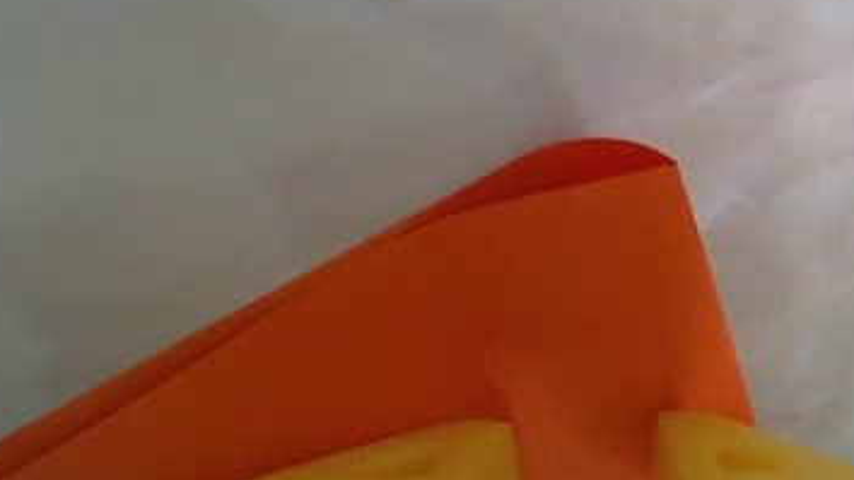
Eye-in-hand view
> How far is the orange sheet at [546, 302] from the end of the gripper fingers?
The orange sheet at [546, 302] is 0.8 inches away.
